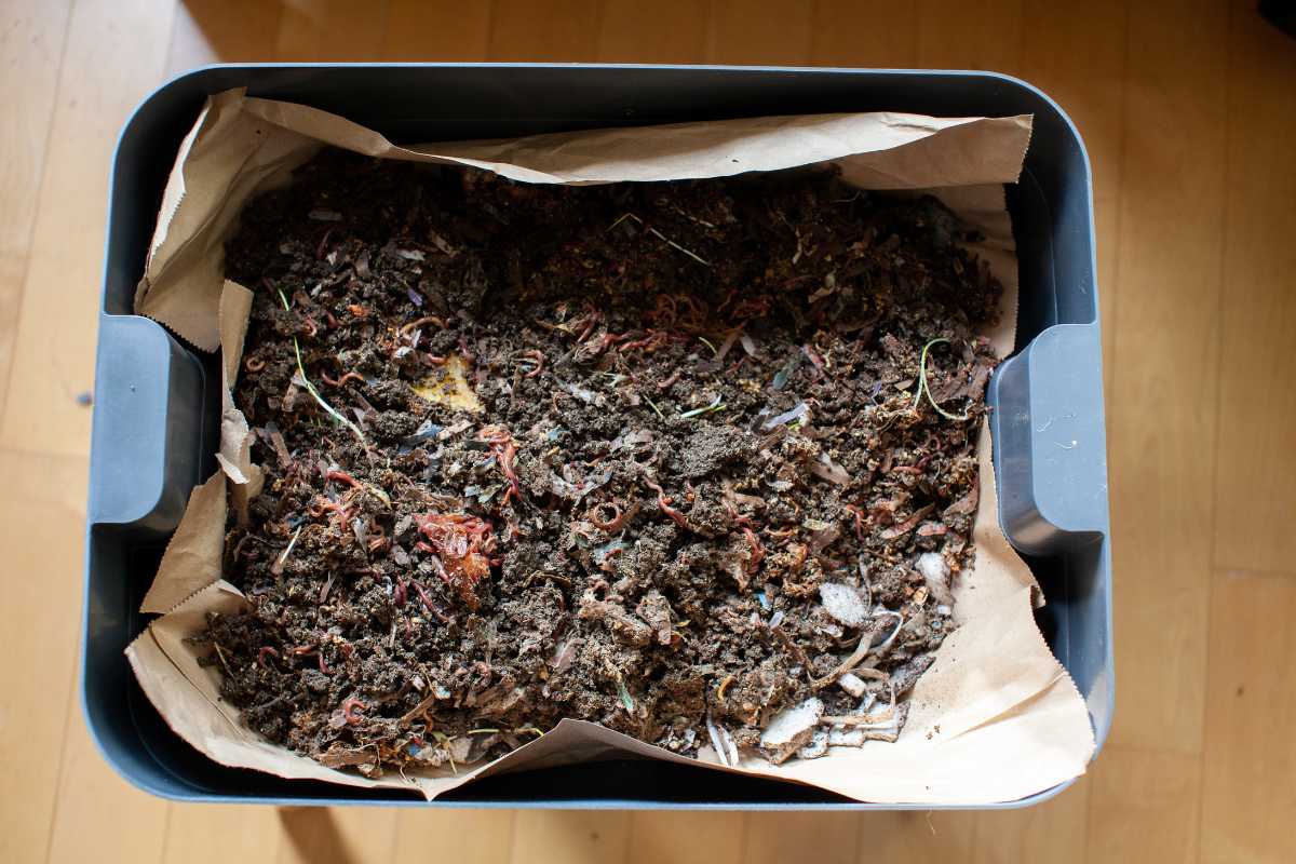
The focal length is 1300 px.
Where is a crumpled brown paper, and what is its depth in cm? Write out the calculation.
Position in the image: (976, 667)
Edge pixels: (140, 285), (1035, 583)
Span in the image = sqrt((1035 - 140)^2 + (583 - 285)^2) = 943 px
True span ≈ 51.1 cm
Depth = focal length * true span / span in the image = 1300 * 51.1 / 943 = 70.4 cm
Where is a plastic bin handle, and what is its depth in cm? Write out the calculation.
Position in the image: (1052, 441)
Edge pixels: (1048, 550), (1057, 324)
Span in the image = sqrt((1057 - 1048)^2 + (550 - 324)^2) = 226 px
True span ≈ 11.7 cm
Depth = focal length * true span / span in the image = 1300 * 11.7 / 226 = 67.3 cm
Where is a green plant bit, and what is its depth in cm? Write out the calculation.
Position in the image: (313, 390)
Edge pixels: (274, 289), (365, 448)
Span in the image = sqrt((365 - 274)^2 + (448 - 289)^2) = 183 px
True span ≈ 10.3 cm
Depth = focal length * true span / span in the image = 1300 * 10.3 / 183 = 73.2 cm
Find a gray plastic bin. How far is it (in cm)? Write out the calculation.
Position in the image: (526, 103)
Edge pixels: (91, 453), (1094, 328)
Span in the image = sqrt((1094 - 91)^2 + (453 - 328)^2) = 1011 px
True span ≈ 53.8 cm
Depth = focal length * true span / span in the image = 1300 * 53.8 / 1011 = 69.2 cm
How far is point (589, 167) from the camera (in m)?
0.72
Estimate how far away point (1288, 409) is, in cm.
82.4
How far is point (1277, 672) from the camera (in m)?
0.81
